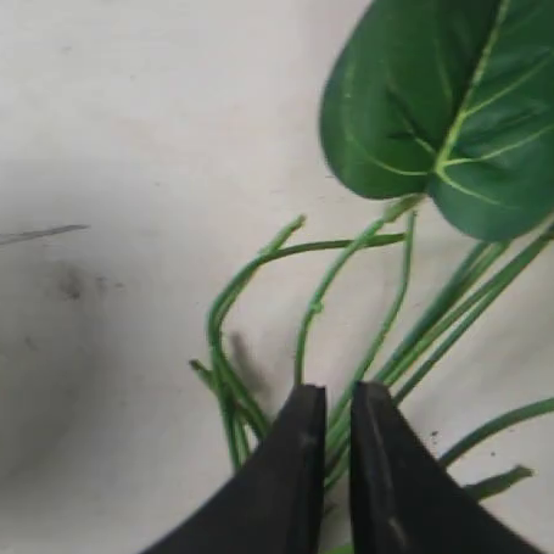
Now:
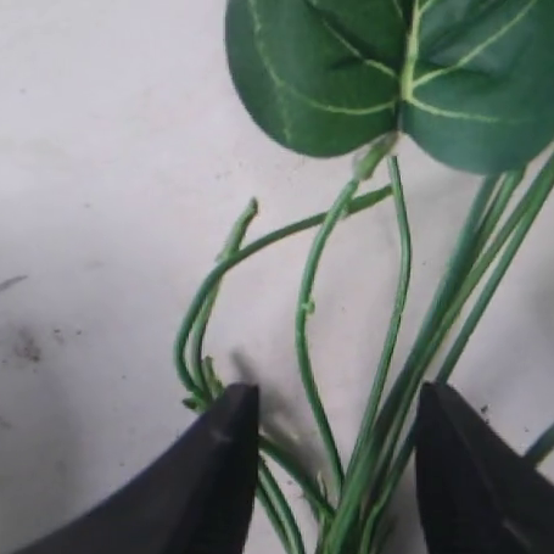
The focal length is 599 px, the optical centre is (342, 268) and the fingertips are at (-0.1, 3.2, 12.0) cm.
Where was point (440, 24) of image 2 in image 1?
[476, 127]
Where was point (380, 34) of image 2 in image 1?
[431, 123]
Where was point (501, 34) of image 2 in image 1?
[516, 146]
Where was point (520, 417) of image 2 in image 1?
[459, 430]
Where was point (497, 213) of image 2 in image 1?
[475, 277]
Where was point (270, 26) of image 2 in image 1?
[357, 97]
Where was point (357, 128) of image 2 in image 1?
[395, 183]
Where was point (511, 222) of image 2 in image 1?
[484, 289]
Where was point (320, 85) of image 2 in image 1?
[379, 146]
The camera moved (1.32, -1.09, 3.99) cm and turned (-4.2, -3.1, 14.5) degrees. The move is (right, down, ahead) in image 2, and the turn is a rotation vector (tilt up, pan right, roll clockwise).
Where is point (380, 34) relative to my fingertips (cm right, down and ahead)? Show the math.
Same point in image 1: (431, 123)
Lens distortion: small
Corrected for the turn = (431, 123) rotated by (4.2, 3.1, -14.5) degrees = (420, 52)
Disparity in x = 420 − 380 = 40 px
Pixels from centre = 420 − 342 = 78 px
Depth = (focal length × move right − pixels from centre × move ahead) ÷ disparity = (599 × 1.32 − 78 × 3.99) ÷ 40 = (790.68 − 311.22) ÷ 40 = 479.46 ÷ 40 = 12.0 cm
Right of the camera = (x − centre x) × depth ÷ focal length = (380 − 342) × 12.0 ÷ 599 = 0.8 cm
Down from the camera = (y − centre y) × depth ÷ focal length = (34 − 268) × 12.0 ÷ 599 = -4.7 cm
From the fingertips = (right, down, depth) − fingertips = (0.8, -4.7, 12.0) − (-0.1, 3.2, 12.0) = (0.9, -7.9, 0.0) cm
Would closing now pinch that exact spot? no
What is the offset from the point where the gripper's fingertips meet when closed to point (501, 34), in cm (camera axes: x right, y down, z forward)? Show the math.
Same point in image 1: (516, 146)
Lens distortion: small
Corrected for the turn = (516, 146) rotated by (4.2, 3.1, -14.5) degrees = (512, 52)
Disparity in y = 52 − 34 = 18 px
Pixels from centre = 52 − 268 = -216 px
Depth = (focal length × move down − pixels from centre × move ahead) ÷ disparity = (599 × (-1.09) − (-216) × 3.99) ÷ 18 = (-652.91 − (-861.84)) ÷ 18 = 208.93 ÷ 18 = 11.6 cm
Right of the camera = (x − centre x) × depth ÷ focal length = (501 − 342) × 11.6 ÷ 599 = 3.1 cm
Down from the camera = (y − centre y) × depth ÷ focal length = (34 − 268) × 11.6 ÷ 599 = -4.5 cm
From the fingertips = (right, down, depth) − fingertips = (3.1, -4.5, 11.6) − (-0.1, 3.2, 12.0) = (3.2, -7.7, -0.4) cm
Would closing now pinch that exact spot? no
